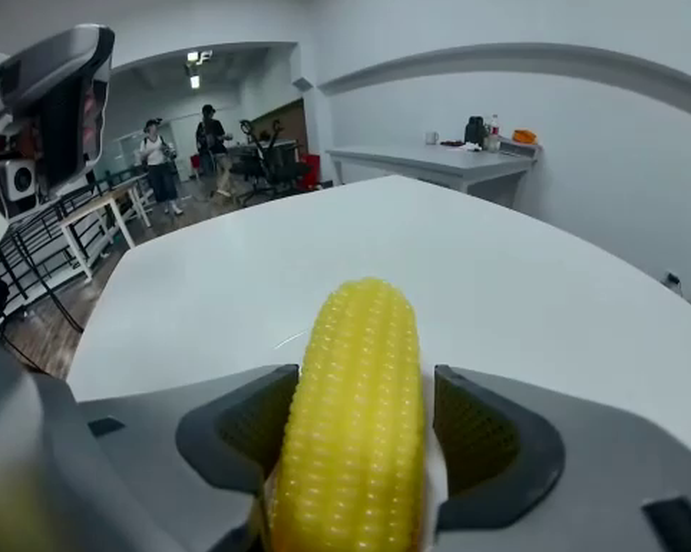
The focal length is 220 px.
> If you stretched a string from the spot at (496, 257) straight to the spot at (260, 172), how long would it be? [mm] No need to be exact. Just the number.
3151
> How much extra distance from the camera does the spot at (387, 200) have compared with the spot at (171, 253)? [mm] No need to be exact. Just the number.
86
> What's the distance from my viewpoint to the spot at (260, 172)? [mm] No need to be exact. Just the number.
2699
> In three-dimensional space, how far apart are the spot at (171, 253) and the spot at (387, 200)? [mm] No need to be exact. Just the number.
385
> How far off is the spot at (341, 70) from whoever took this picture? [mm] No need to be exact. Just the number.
1865
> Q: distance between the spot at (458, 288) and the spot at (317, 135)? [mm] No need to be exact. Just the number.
3281
